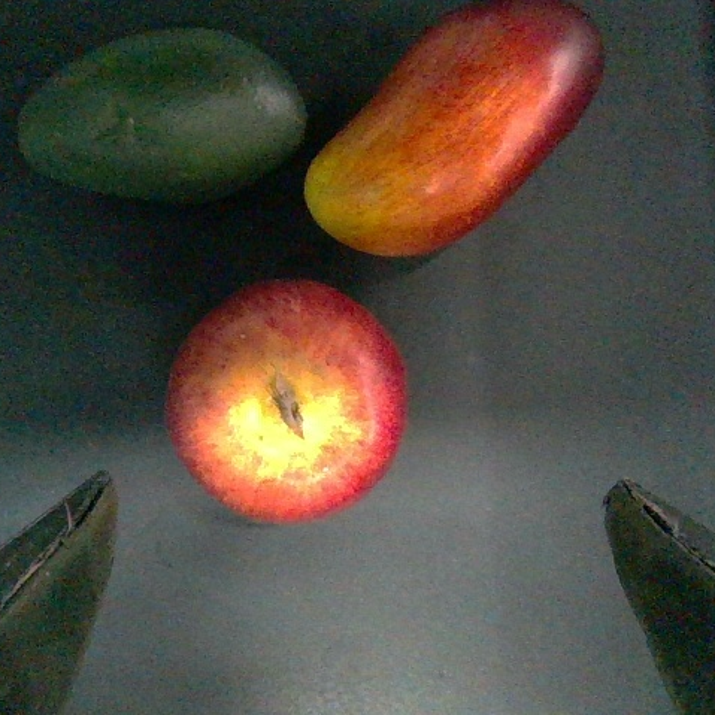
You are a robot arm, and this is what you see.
farther item, the apple vs the oval red-orange fruit near (454, 124) - The oval red-orange fruit.
the dark green oval fruit near (161, 115) real width - 2.1 in.
the dark green oval fruit near (161, 115) maximum length - 3.8 in.
the dark green oval fruit near (161, 115) depth value - 7.5 in.
